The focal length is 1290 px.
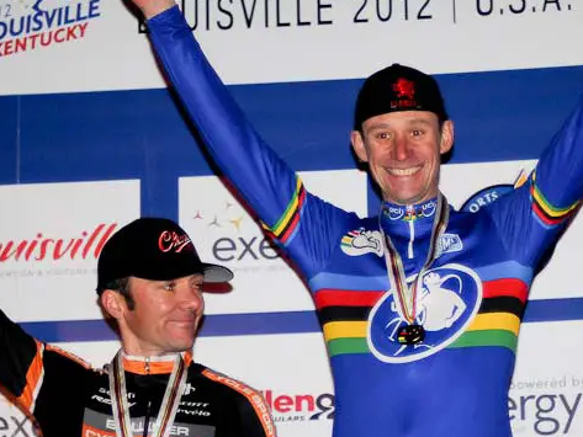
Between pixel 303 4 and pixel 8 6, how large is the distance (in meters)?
0.96

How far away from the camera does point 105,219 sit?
4.12m

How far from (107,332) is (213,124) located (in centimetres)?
106

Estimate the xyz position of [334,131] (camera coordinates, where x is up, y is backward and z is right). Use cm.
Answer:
(27, -405, 14)

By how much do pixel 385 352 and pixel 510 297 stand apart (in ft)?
1.10

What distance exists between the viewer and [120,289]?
10.8 ft

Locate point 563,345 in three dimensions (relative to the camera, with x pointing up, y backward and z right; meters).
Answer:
(-0.38, -3.82, 0.82)

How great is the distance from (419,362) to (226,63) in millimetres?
1540

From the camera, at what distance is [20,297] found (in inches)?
162

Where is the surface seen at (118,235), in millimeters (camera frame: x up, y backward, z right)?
(-45, -3350, -438)

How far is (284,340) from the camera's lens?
156 inches

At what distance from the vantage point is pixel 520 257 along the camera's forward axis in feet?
10.2

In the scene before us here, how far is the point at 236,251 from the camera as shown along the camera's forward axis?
13.2 ft

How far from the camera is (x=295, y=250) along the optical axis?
326 centimetres

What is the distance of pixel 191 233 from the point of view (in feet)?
13.3

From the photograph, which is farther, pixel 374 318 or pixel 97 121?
pixel 97 121

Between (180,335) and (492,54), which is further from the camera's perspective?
(492,54)

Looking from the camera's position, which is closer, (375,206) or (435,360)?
(435,360)

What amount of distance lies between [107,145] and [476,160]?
1.17 meters

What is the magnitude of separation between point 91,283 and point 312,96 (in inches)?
35.6

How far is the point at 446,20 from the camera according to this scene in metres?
4.07
